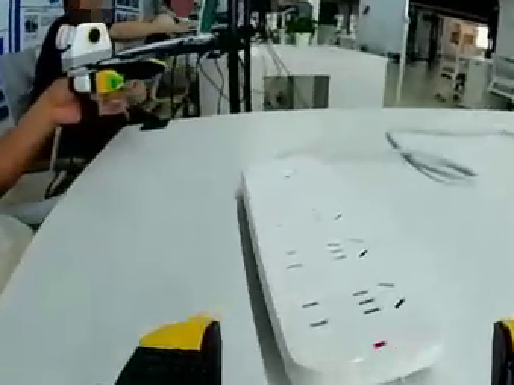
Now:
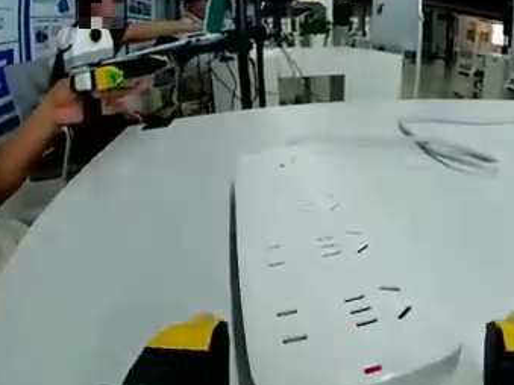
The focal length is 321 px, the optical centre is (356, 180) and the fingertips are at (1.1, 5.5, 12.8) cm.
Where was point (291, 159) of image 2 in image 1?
[295, 169]
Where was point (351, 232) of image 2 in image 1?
[353, 239]
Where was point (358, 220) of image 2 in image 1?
[359, 228]
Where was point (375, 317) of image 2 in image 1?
[377, 307]
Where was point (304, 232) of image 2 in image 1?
[314, 238]
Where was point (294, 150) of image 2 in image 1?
[295, 160]
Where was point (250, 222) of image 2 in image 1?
[266, 229]
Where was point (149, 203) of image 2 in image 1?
[159, 207]
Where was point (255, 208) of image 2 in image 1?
[270, 216]
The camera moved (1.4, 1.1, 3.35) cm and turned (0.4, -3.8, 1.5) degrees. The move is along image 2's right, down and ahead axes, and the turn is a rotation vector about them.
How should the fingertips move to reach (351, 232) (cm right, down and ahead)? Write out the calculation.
Match in image 1: (353, 239)
Lens distortion: small
With the camera's turn undone = (353, 239) rotated by (-0.4, 3.8, -1.5) degrees = (376, 241)
Shift in x = 376 - 351 = 25 px
Pixels from centre = 376 - 356 = 20 px
Depth = (focal length × move right - pixels from centre × move ahead) / shift = (321 × 1.4 - 20 × 3.35) / 25 = (449.4 - 67) / 25 = 382.4 / 25 = 15.3 cm
Right of the camera = (x - centre x) × depth / focal length = (351 - 356) × 15.3 / 321 = -0.2 cm
Down from the camera = (y - centre y) × depth / focal length = (232 - 180) × 15.3 / 321 = 2.5 cm
From the fingertips = (right, down, depth) - fingertips = (-0.2, 2.5, 15.3) - (1.1, 5.5, 12.8) = (-1.3, -3.0, 2.5) cm
Between the fingers? no
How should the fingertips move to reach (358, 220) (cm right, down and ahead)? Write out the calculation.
Match in image 1: (359, 228)
Lens distortion: small
With the camera's turn undone = (359, 228) rotated by (-0.4, 3.8, -1.5) degrees = (382, 230)
Shift in x = 382 - 358 = 24 px
Pixels from centre = 382 - 356 = 26 px
Depth = (focal length × move right - pixels from centre × move ahead) / shift = (321 × 1.4 - 26 × 3.35) / 24 = (449.4 - 87.1) / 24 = 362.3 / 24 = 15.1 cm
Right of the camera = (x - centre x) × depth / focal length = (358 - 356) × 15.1 / 321 = 0.1 cm
Down from the camera = (y - centre y) × depth / focal length = (220 - 180) × 15.1 / 321 = 1.9 cm
From the fingertips = (right, down, depth) - fingertips = (0.1, 1.9, 15.1) - (1.1, 5.5, 12.8) = (-1.0, -3.6, 2.3) cm
Between the fingers? no
